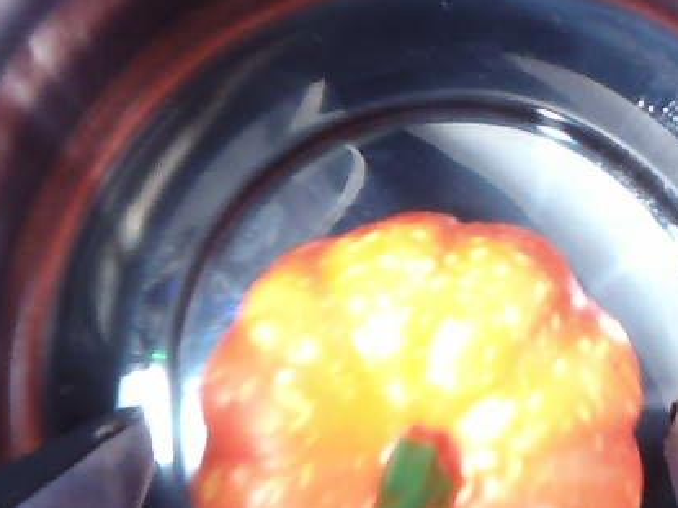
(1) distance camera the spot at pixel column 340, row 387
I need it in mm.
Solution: 108 mm.
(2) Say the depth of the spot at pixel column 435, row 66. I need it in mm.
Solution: 160 mm.
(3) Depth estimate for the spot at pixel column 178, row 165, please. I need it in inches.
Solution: 6.1 in.
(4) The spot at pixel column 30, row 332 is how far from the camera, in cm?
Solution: 14.2 cm.
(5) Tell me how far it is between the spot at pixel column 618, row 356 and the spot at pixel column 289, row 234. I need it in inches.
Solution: 3.2 in.
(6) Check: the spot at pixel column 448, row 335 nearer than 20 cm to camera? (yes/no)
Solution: Yes.
